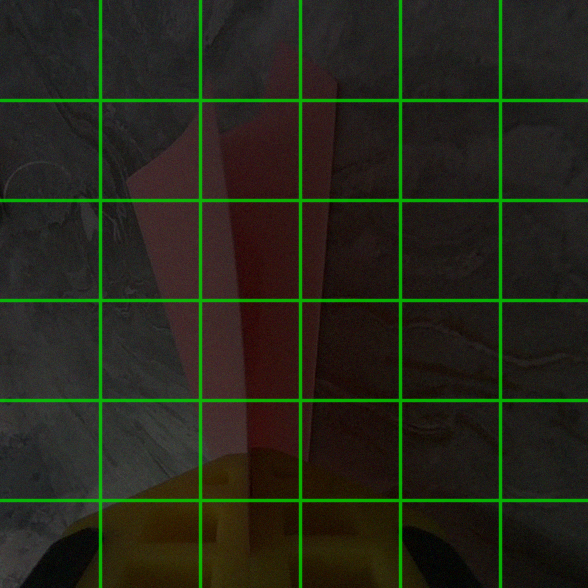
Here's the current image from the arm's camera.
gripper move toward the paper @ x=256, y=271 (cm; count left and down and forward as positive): [-0.1, -3.3, +2.5]
